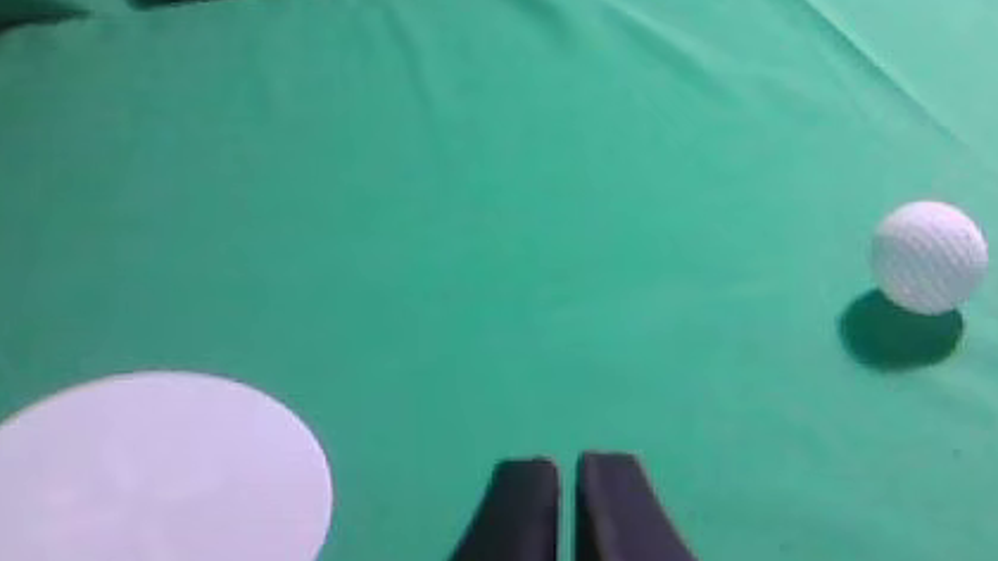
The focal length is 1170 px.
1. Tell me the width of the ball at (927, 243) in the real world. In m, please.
Approx. 0.039 meters.
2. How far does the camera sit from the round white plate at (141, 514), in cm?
Approx. 36.1 centimeters.
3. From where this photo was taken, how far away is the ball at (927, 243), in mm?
Approx. 406 millimeters.
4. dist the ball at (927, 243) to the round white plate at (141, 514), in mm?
Approx. 273 millimeters.
